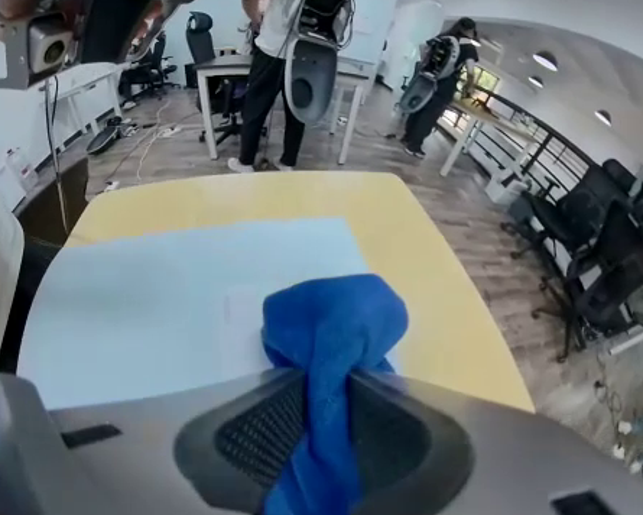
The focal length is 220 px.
How much further away from here is the surface at (454, 71) than the surface at (294, 272)?
1.36 m.
Is the surface at (441, 252) farther from the camera than the surface at (503, 353)? Write 1 for yes and 0 for no.
1
is the camera less than 0.9 m away from the surface at (216, 100)
Write 1 for yes and 0 for no.
0
Please report the distance between the lens and the surface at (497, 278).
1.33 m.
